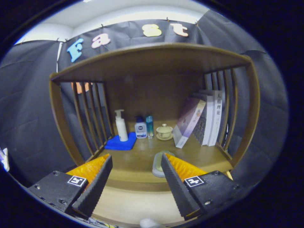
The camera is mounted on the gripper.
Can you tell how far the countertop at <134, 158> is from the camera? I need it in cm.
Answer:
Its depth is about 37.3 centimeters.
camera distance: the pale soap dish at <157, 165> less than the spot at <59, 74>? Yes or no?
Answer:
No.
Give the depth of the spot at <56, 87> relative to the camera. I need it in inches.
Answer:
It's 7.6 inches away.
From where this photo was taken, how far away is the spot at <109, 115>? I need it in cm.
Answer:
The camera is 54.8 centimeters from the spot at <109, 115>.
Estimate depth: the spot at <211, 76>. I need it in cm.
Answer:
It's about 38.7 centimeters away.
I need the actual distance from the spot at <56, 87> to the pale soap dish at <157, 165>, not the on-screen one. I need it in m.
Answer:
Close to 0.416 meters.
